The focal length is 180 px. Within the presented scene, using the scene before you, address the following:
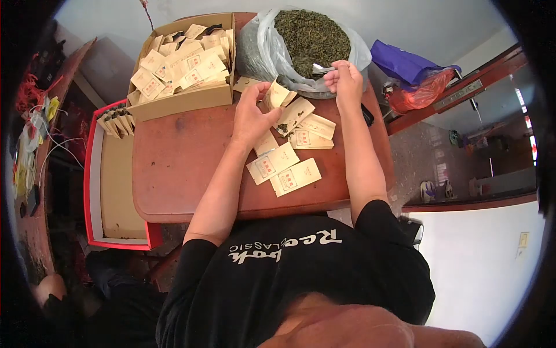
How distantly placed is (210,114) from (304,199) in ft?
1.003

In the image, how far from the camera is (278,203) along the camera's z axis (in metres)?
0.402

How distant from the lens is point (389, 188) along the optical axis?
481 mm

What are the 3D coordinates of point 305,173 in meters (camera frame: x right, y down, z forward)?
(0.062, 0.001, 0.403)

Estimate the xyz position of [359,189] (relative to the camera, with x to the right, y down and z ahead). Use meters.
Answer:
(0.177, 0.036, 0.359)

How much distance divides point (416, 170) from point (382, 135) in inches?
60.53

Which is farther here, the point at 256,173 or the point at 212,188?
the point at 256,173

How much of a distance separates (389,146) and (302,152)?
31.4 centimetres

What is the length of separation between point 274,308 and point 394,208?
1.606 metres

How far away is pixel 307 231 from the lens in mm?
282

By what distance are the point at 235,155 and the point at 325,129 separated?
0.750 feet

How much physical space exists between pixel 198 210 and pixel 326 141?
326 millimetres

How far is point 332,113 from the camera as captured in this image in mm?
451

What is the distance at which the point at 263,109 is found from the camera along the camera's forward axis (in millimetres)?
393

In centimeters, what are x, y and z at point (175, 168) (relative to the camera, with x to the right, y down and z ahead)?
(-24.2, -1.1, 37.0)

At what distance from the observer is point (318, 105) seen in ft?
1.514

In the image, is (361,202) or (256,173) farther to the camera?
(256,173)

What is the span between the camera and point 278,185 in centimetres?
40.3

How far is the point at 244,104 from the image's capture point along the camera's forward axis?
313mm

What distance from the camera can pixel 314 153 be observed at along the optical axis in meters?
0.427
